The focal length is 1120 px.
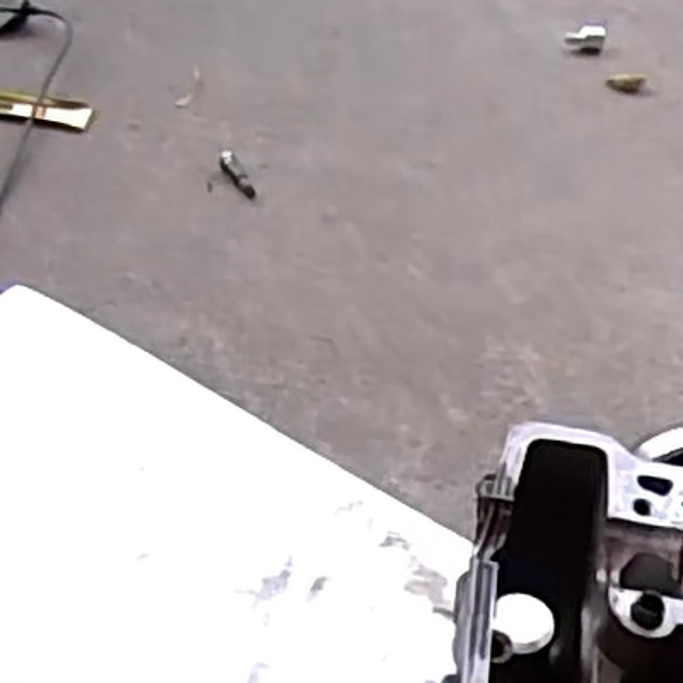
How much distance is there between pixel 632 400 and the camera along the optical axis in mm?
525

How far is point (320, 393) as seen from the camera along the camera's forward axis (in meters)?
0.507

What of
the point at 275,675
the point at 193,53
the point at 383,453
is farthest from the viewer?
the point at 193,53

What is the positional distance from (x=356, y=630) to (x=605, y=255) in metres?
0.271

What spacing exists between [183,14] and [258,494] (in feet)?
1.295

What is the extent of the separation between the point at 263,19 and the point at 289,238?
8.52 inches

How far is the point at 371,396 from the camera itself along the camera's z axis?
1.665 ft

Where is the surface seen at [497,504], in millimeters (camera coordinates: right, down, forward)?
(46, 48, 332)

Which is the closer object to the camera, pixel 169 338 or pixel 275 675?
pixel 275 675

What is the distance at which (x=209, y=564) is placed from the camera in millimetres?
416

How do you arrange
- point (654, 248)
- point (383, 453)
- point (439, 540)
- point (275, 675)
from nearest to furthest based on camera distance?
point (275, 675) → point (439, 540) → point (383, 453) → point (654, 248)

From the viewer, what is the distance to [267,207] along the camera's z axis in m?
0.592

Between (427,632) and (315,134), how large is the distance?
327 mm

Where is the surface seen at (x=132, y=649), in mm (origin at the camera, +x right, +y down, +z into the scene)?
(-73, 107, 390)

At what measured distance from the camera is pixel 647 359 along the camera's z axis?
538mm

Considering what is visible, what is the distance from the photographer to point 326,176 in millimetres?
615

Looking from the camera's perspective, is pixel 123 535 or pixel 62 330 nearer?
pixel 123 535

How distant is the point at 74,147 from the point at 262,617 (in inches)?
12.34

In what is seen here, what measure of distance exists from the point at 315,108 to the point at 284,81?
1.30 inches

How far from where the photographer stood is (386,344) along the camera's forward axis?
532mm

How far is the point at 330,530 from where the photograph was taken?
0.434 metres

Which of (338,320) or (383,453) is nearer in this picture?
(383,453)

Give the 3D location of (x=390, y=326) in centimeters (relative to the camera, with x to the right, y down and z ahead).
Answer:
(2.3, -0.7, 53.9)
